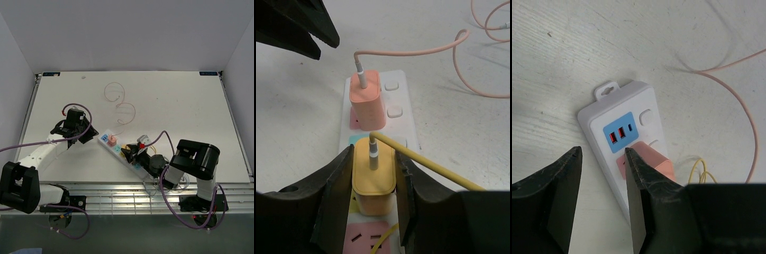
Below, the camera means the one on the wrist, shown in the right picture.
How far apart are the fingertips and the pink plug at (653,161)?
approx 6.3 centimeters

